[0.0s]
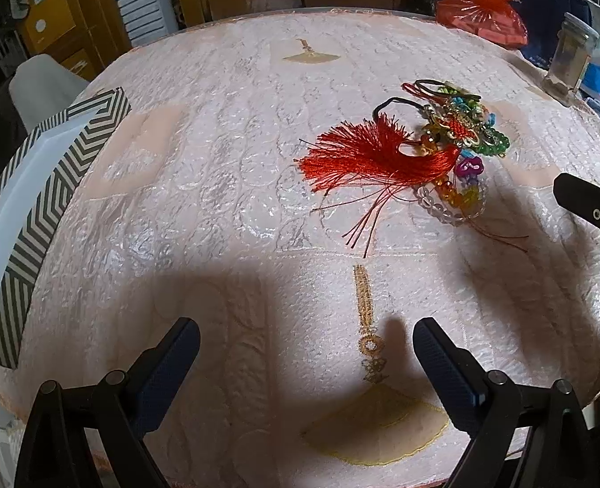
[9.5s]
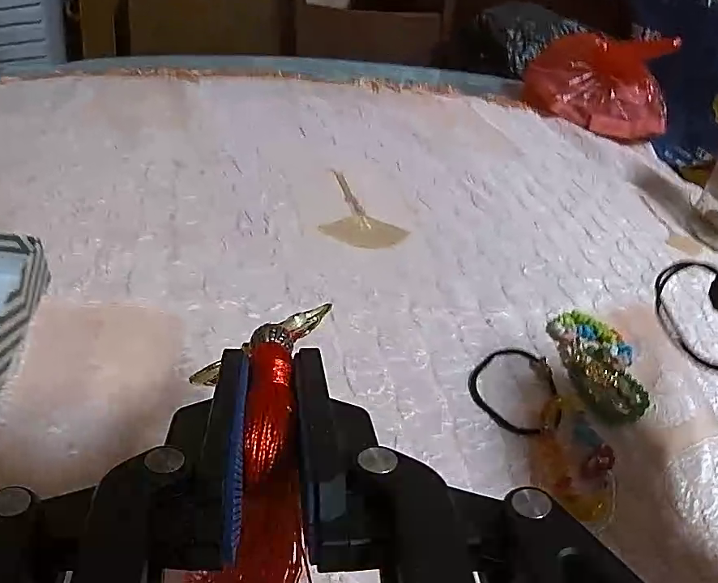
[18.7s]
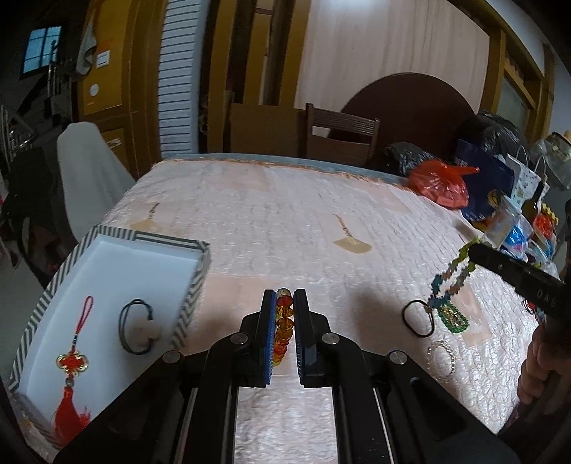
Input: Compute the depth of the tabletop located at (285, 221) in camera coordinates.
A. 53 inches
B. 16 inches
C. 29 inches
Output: B
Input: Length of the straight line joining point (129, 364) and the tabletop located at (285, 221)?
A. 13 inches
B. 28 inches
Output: A
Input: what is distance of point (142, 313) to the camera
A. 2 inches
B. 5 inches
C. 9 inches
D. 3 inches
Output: C
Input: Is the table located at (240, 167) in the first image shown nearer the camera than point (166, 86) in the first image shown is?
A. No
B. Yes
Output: B
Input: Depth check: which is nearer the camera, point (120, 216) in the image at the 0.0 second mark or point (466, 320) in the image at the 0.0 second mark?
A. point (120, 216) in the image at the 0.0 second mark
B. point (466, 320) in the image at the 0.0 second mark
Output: B
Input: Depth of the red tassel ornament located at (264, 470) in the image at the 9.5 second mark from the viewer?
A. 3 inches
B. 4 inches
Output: B
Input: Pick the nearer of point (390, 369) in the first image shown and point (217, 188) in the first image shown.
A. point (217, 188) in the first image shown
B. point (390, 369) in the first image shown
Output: B
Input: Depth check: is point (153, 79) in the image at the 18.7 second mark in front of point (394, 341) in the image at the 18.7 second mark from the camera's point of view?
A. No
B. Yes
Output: A
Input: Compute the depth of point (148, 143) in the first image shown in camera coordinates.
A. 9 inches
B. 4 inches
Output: A
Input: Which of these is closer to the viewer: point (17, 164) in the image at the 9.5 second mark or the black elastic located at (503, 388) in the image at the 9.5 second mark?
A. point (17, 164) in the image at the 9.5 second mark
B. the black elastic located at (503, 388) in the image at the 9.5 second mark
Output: B
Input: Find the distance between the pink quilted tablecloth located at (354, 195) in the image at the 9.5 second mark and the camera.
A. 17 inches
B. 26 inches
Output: A
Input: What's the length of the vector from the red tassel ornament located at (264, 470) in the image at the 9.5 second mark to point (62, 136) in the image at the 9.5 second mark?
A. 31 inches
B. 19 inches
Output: B
